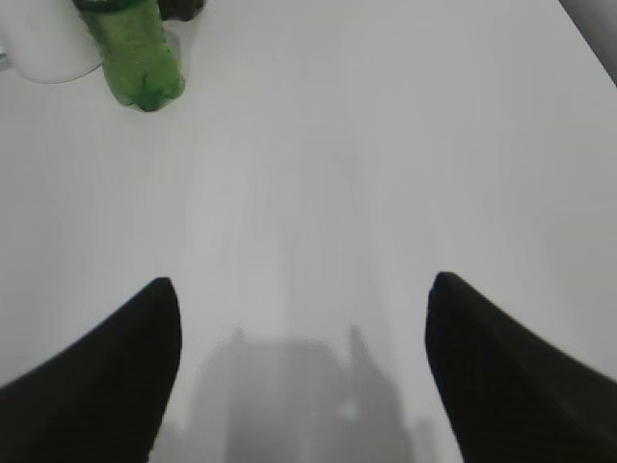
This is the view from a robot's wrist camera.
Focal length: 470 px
Which sideways direction, left or right, would not bring the gripper nearer to the white mug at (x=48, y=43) as the camera sees it?
Right.
Which direction word would guide someone correctly about where the white mug is relative to the bottle at (x=145, y=77), right or left?
Left.
